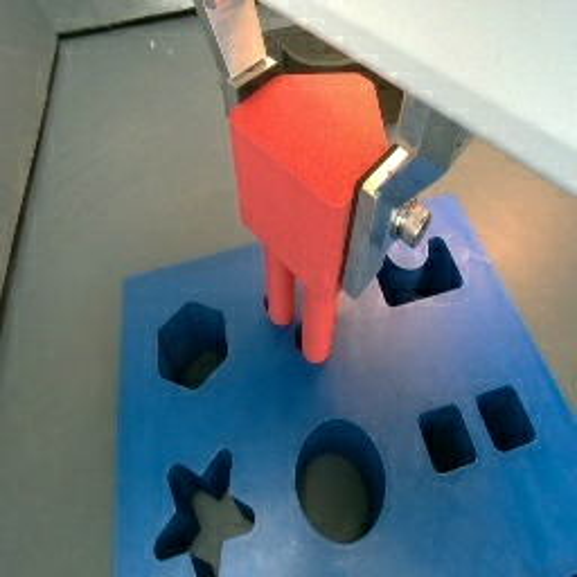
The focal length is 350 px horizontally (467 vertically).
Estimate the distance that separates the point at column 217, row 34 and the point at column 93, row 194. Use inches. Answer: It's about 10.0 inches.
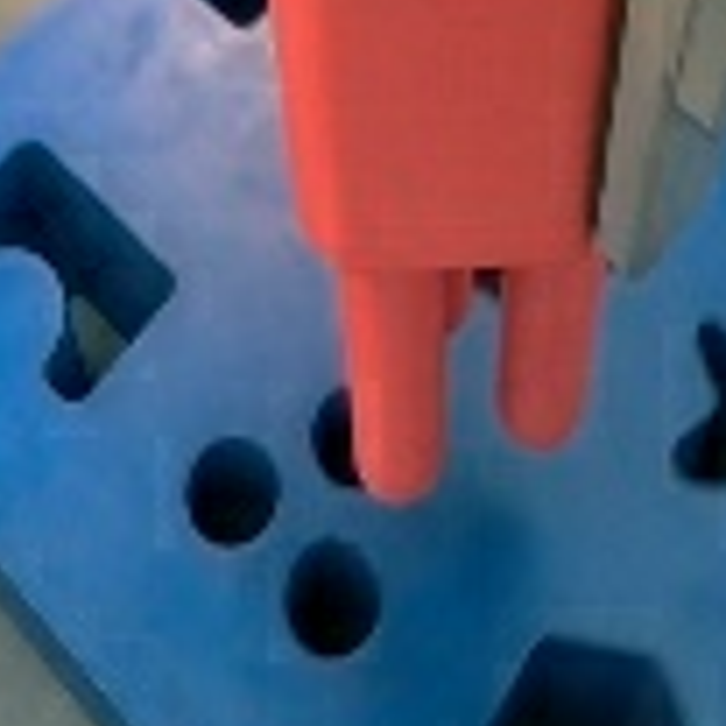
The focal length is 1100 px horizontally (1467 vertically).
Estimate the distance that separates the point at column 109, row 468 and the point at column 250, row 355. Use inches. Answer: It's about 1.3 inches.
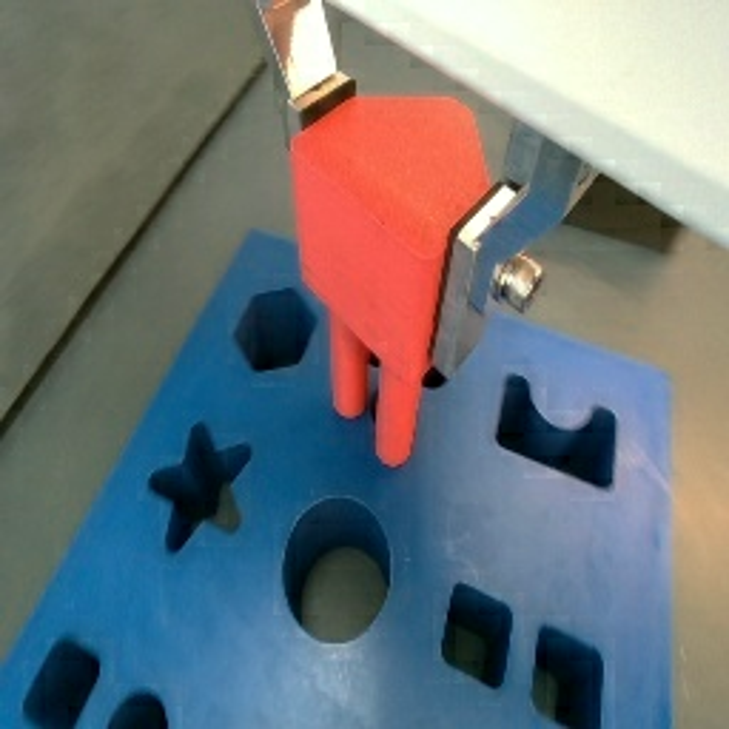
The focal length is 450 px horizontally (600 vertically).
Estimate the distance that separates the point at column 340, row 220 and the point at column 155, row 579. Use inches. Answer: It's about 5.1 inches.
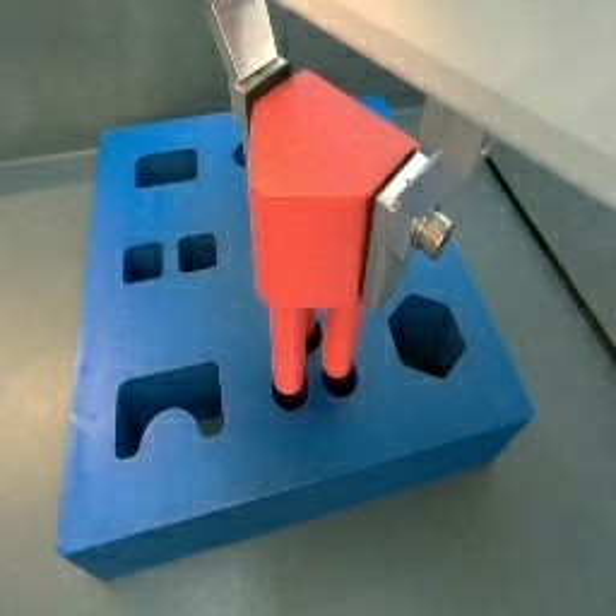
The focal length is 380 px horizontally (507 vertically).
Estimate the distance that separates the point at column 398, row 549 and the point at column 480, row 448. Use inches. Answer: It's about 2.4 inches.
